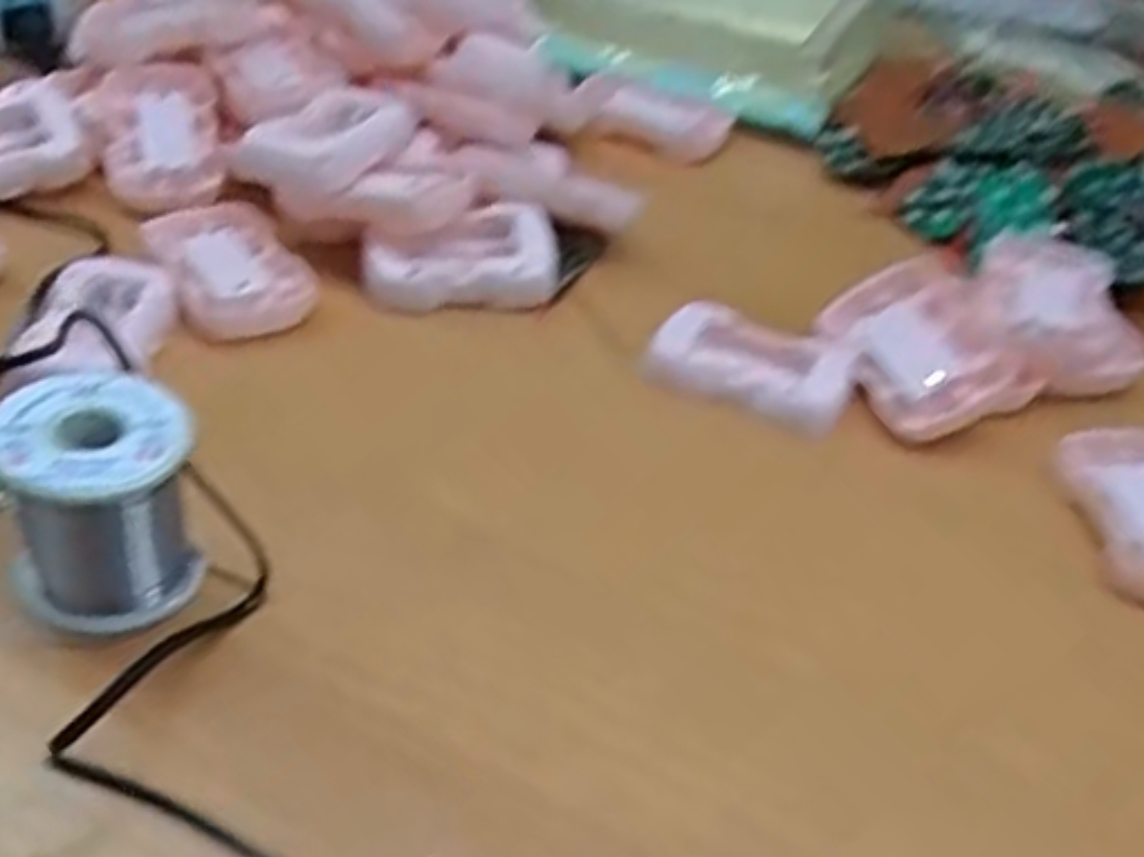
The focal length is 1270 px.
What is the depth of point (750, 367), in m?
0.551
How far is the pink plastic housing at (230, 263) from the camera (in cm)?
57.8
